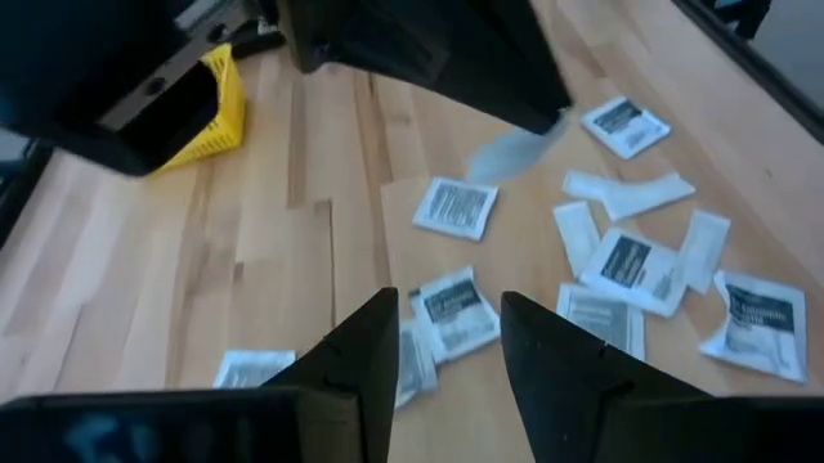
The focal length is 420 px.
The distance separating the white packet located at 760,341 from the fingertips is 9 inches.
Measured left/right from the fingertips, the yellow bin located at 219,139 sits 8 inches to the left.
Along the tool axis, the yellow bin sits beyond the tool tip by 13 inches.
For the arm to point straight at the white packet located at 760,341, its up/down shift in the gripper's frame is 3 inches down.
